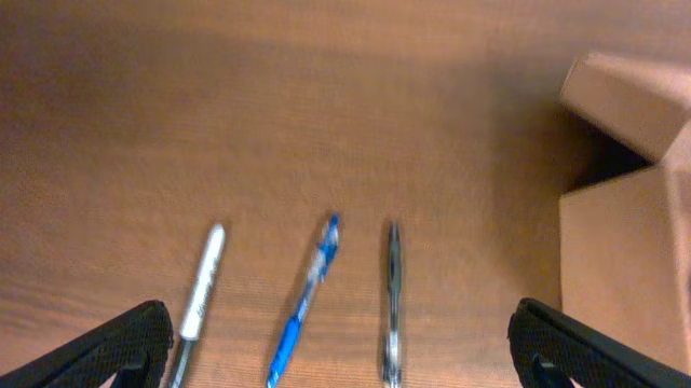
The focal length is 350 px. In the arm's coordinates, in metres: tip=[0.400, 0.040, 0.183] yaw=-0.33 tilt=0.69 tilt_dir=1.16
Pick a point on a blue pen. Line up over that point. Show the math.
Blue pen: pixel (325, 254)
Spot straight below the gripper: (329, 291)
Error right in the image ≈ -0.004 m
Error up in the image ≈ 0.029 m
Image right, in the arm's axes = (cos(yaw), sin(yaw)) = (cos(-0.33), sin(-0.33)) = (0.946, -0.324)
Image up, in the arm's axes = (-sin(yaw), cos(yaw)) = (0.324, 0.946)
Move = error right × image right + error up × image up = -0.004 × (0.946, -0.324) + 0.029 × (0.324, 0.946) = (0.006, 0.029) m
New position = tip + move = (0.400, 0.040) + (0.006, 0.029) = (0.406, 0.069) m
Distance to move = √(0.006² + 0.029²) = 0.030 m
Lined up before the move (within 0.02 m)? 0.030 ≥ 0.02, so no
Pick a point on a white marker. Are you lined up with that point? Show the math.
White marker: pixel (192, 321)
Spot straight below the gripper: (329, 291)
Error right in the image ≈ -0.102 m
Error up in the image ≈ -0.022 m
Image right, in the arm's axes = (cos(yaw), sin(yaw)) = (cos(-0.33), sin(-0.33)) = (0.946, -0.324)
Image up, in the arm's axes = (-sin(yaw), cos(yaw)) = (0.324, 0.946)
Move = error right × image right + error up × image up = -0.102 × (0.946, -0.324) + (-0.022) × (0.324, 0.946) = (-0.104, 0.012) m
New position = tip + move = (0.400, 0.040) + (-0.104, 0.012) = (0.296, 0.052) m
Distance to move = √((-0.104)² + 0.012²) = 0.105 m
Lined up (within 0.02 m)? 0.105 ≥ 0.02, so no
